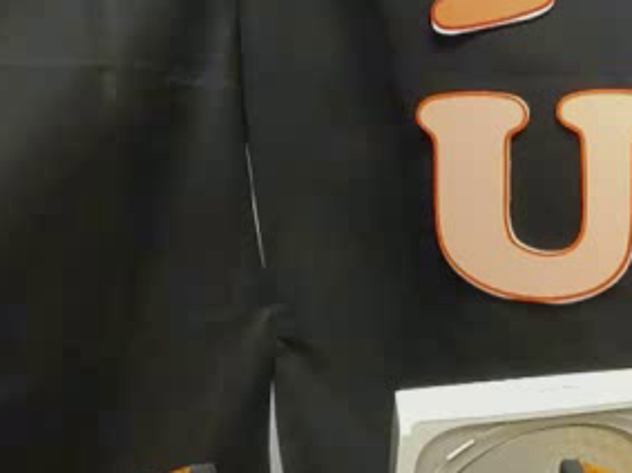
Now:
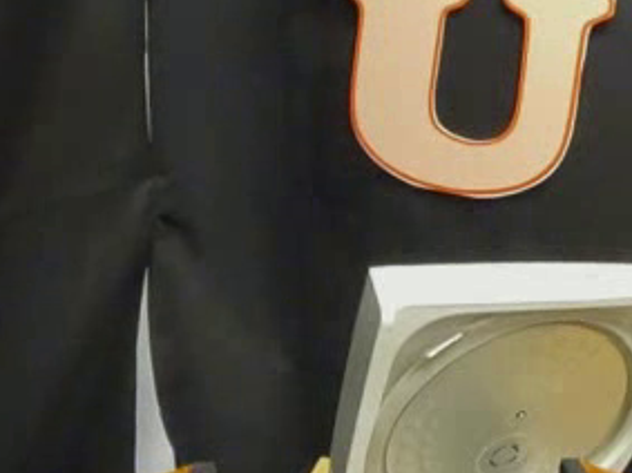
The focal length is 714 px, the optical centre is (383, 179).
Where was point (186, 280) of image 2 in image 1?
[308, 390]
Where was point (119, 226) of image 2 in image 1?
[243, 345]
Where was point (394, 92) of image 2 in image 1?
[472, 214]
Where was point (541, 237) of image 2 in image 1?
[619, 333]
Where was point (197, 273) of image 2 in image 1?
[318, 383]
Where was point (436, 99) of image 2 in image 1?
[511, 217]
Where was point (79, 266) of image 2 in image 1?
[208, 382]
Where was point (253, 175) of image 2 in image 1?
[359, 293]
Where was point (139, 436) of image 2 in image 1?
out of view
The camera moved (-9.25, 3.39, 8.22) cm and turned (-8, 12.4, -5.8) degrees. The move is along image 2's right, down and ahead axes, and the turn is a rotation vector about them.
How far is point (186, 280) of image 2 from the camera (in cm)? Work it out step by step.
In image 1: (308, 390)
Lens distortion: too large to triangulate
Estimated depth ≈ 91.0 cm
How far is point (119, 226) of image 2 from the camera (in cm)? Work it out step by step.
In image 1: (243, 345)
Lens distortion: too large to triangulate
Estimated depth ≈ 81.7 cm
